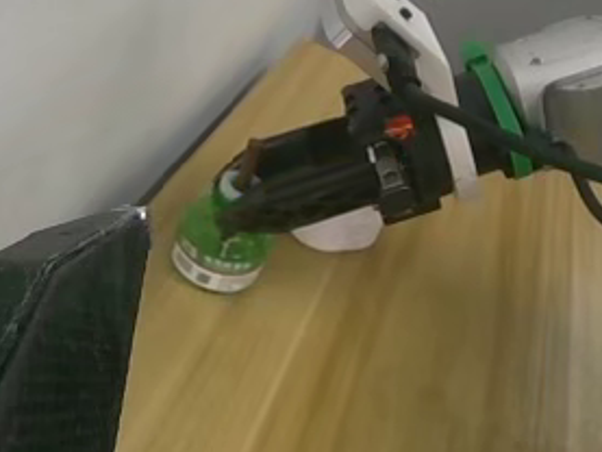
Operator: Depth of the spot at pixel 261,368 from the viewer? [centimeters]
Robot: 38.4
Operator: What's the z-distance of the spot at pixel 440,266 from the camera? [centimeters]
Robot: 47.7
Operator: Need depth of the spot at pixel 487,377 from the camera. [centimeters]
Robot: 42.6
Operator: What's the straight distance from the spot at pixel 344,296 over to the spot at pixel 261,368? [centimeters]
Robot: 7.0
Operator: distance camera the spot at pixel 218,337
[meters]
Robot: 0.388
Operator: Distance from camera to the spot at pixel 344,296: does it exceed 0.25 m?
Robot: yep
